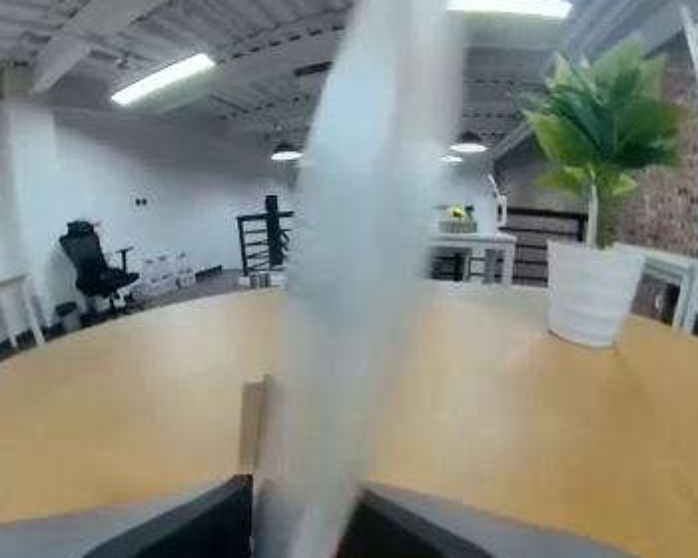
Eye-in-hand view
Which has the lower depth value, point <190, 158> or point <120, 122>?
(A) point <190, 158> (B) point <120, 122>
Answer:
(B)
How much distance separates the camera from point <230, 469>?
(A) 0.30 m (B) 0.14 m
Answer:
(B)
For point <108, 252> and point <240, 527>, whose distance to the camera is larger?
(A) point <240, 527> (B) point <108, 252>
Answer:
(B)
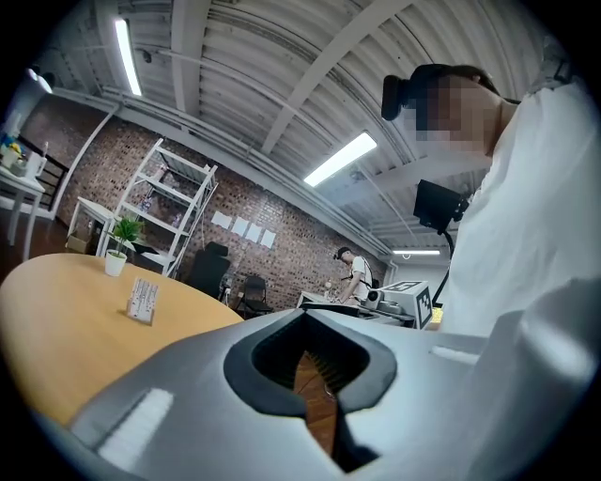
Which has the lower depth value, point <378, 242> or point <250, 308>?
(A) point <378, 242> (B) point <250, 308>
Answer:
(B)
How much distance separates the camera from point <228, 272>?
(A) 2.55 m (B) 5.42 m
Answer:
(A)
For point <393, 272> and point <293, 156>, whose distance to the camera is larger?
(A) point <393, 272> (B) point <293, 156>
Answer:
(A)
